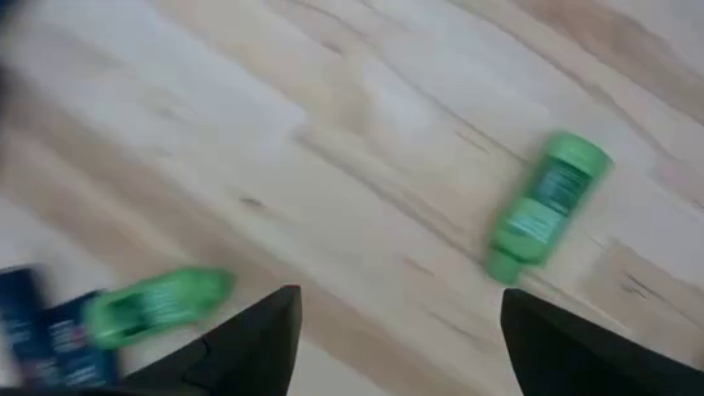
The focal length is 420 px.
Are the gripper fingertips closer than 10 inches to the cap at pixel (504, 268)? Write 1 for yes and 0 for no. 1
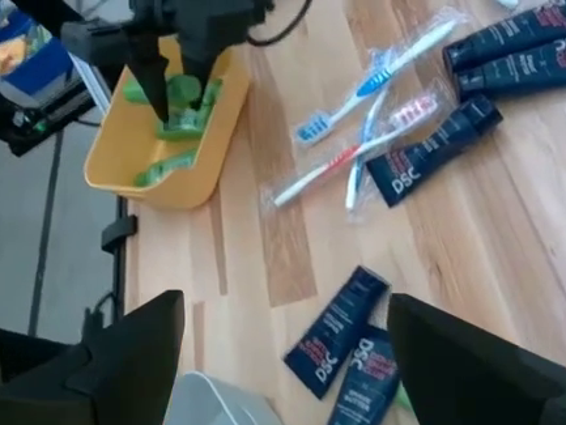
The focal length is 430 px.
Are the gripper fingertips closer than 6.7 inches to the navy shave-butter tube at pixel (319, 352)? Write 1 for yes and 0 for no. 0
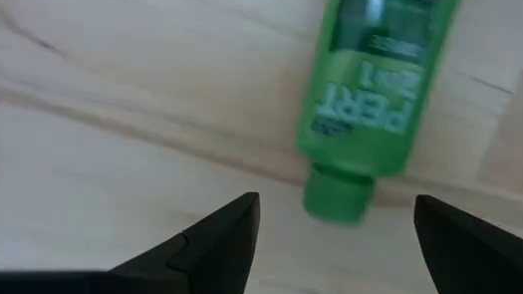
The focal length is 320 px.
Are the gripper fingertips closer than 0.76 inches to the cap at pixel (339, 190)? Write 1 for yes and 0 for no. 1
